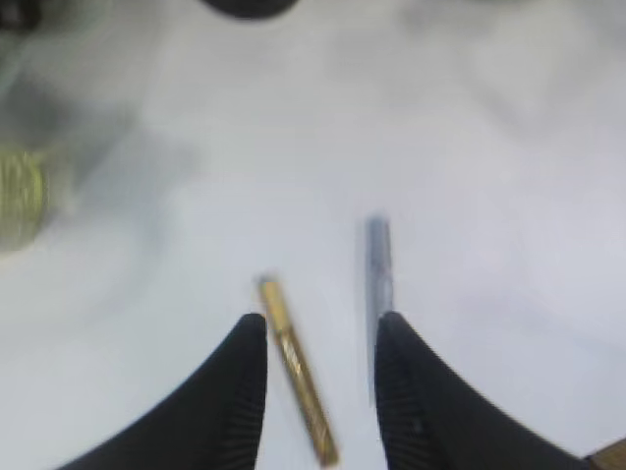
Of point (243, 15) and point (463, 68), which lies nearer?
point (243, 15)

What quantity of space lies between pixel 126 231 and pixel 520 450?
262 millimetres

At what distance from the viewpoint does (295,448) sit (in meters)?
0.311

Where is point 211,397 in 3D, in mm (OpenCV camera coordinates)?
(-17, 27, 81)

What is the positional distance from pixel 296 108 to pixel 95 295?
166 mm

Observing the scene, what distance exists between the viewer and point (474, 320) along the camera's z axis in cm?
33.5

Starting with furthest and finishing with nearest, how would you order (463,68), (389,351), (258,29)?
(463,68) > (258,29) > (389,351)

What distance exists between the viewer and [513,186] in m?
0.341

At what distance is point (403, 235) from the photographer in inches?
12.76

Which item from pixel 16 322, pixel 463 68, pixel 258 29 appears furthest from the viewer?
pixel 463 68

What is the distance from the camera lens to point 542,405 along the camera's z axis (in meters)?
0.348

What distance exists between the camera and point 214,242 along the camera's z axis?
29.8 centimetres

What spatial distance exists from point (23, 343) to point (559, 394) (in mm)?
350

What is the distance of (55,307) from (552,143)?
1.127ft

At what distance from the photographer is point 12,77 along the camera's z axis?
27.3 centimetres

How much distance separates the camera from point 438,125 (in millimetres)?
330

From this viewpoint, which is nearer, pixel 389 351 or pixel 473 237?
pixel 389 351

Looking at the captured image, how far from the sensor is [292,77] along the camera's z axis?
0.309 m

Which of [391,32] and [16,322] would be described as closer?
[16,322]

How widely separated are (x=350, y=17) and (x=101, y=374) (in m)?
0.271

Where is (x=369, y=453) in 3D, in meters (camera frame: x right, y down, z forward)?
(0.036, 0.142, 0.322)

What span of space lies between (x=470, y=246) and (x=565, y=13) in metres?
0.188

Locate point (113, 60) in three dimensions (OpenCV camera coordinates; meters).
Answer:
(-0.118, -0.104, 0.286)
